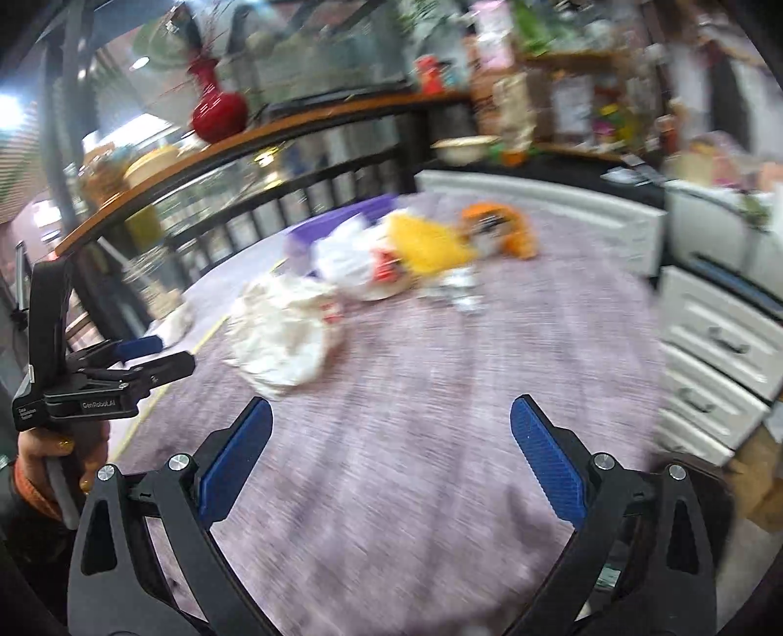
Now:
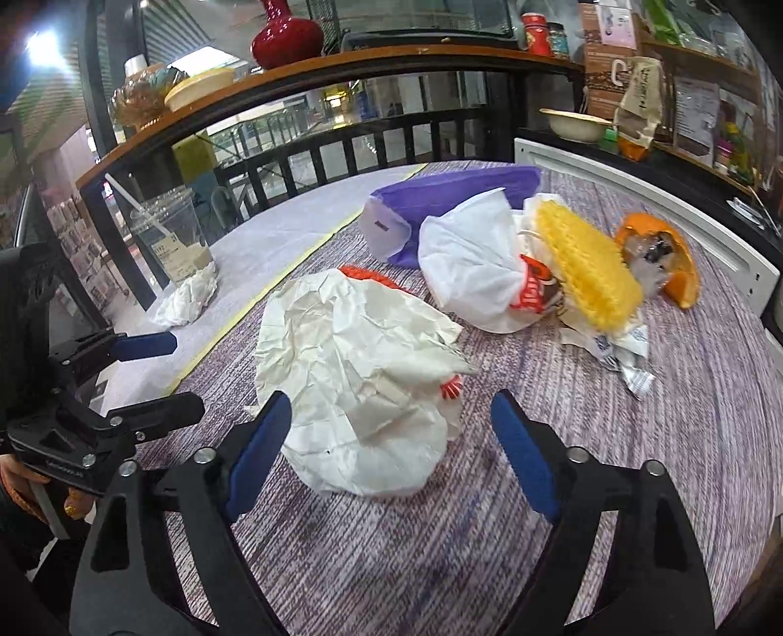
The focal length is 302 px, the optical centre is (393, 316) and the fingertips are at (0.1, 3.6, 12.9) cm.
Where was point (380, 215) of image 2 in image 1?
[295, 247]
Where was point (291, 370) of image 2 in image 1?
[249, 332]
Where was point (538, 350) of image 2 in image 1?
[403, 304]
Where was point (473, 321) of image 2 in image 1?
[356, 294]
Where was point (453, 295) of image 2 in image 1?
[335, 280]
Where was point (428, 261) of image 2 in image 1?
[319, 263]
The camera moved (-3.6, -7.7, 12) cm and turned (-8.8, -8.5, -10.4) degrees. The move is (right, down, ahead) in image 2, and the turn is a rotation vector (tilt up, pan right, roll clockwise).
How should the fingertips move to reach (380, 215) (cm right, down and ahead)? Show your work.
Match in image 1: (295, 247)
Lens distortion: too large to triangulate
Depth ~ 23.0 cm
Right of the camera ~ -1.0 cm
Down from the camera ~ -8.0 cm
Offset = (right, down, depth) - fingertips = (-1.0, -8.0, 23.0) - (0.1, 3.6, 12.9) = (-1.1, -11.6, 10.1) cm
Between the fingers? no
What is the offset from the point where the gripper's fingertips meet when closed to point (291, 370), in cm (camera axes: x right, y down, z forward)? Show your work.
Match in image 1: (249, 332)
Lens distortion: small
With the camera's turn undone = (249, 332) rotated by (8.8, 8.5, 10.4) degrees = (303, 265)
Disparity in y = 265 - 370 = -105 px
Pixels from centre = 265 - 316 = -51 px
Depth = (focal length * move down - pixels from centre * move ahead) / disparity = (302 * (-7.7) - (-51) * 12) / (-105) = (-2325.4 - (-612)) / (-105) = -1713.4 / (-105) = 16.3 cm
Right of the camera ~ -5.8 cm
Down from the camera ~ 3.1 cm
Offset = (right, down, depth) - fingertips = (-5.8, 3.1, 16.3) - (0.1, 3.6, 12.9) = (-5.9, -0.5, 3.4) cm
Between the fingers? no
